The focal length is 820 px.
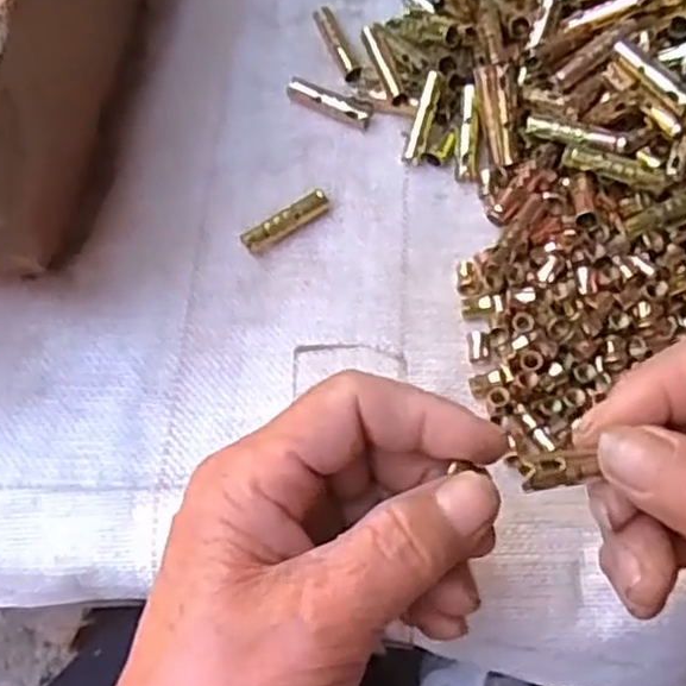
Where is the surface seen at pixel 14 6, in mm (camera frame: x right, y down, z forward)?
(-107, -110, 269)

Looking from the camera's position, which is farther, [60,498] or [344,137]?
[344,137]

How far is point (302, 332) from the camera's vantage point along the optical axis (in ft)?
1.070

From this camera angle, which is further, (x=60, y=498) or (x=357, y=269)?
(x=357, y=269)

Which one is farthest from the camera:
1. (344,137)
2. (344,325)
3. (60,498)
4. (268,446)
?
(344,137)

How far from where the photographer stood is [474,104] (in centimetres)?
35.1

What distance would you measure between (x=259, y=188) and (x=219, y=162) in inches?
0.92

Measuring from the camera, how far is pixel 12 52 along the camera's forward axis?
0.269 meters

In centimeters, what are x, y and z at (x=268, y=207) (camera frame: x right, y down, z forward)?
(-3.2, -5.8, 35.3)

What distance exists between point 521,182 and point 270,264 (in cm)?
10.8

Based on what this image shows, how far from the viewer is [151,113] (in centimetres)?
37.2

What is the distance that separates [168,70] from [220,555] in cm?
26.3

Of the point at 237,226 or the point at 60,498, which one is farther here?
the point at 237,226

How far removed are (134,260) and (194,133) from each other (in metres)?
0.069

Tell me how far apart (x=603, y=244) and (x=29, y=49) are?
22.0cm

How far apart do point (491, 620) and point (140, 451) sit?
0.139m

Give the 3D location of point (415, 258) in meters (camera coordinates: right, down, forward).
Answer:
(0.030, -0.035, 0.342)

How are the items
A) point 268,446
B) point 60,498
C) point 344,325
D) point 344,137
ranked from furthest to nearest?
point 344,137 → point 344,325 → point 60,498 → point 268,446

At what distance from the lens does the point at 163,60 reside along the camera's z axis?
15.14 inches

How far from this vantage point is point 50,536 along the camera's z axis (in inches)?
11.44

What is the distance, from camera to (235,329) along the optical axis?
1.068 feet

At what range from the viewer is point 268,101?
0.377 m

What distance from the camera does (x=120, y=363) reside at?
0.318m
